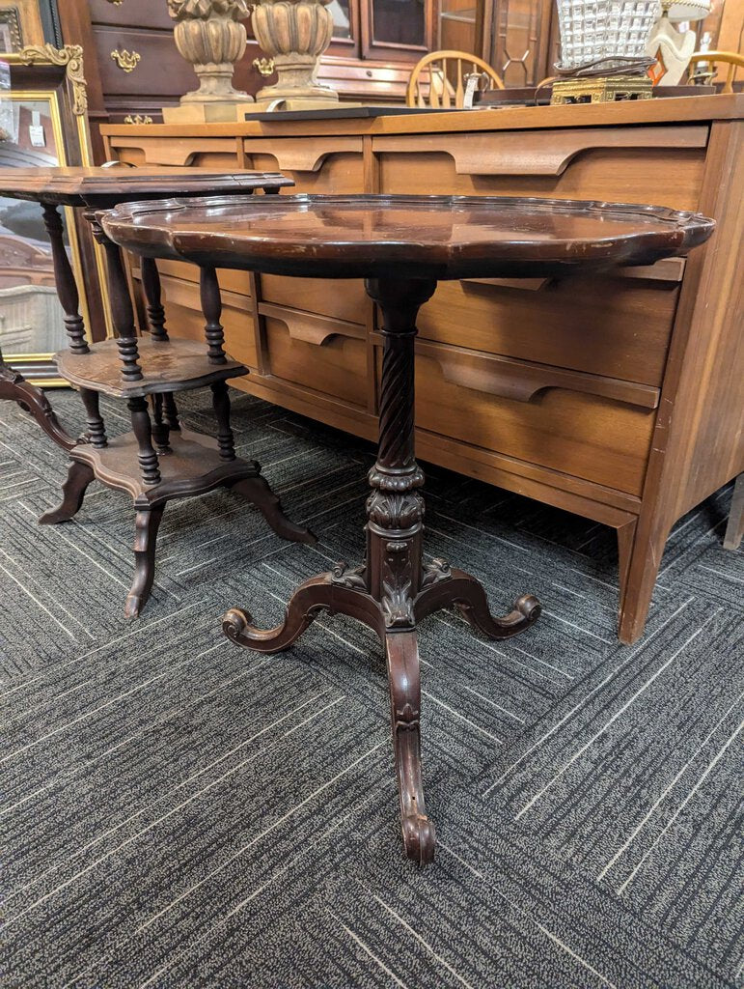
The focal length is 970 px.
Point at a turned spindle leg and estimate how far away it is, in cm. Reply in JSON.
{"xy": [120, 304], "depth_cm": 146.5}
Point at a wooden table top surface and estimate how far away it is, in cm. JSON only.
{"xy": [404, 235], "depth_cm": 100.3}
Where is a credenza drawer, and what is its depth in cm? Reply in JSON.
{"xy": [553, 163], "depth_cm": 130.4}
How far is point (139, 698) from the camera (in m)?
1.325
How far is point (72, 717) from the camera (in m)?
1.293
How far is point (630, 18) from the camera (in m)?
1.315
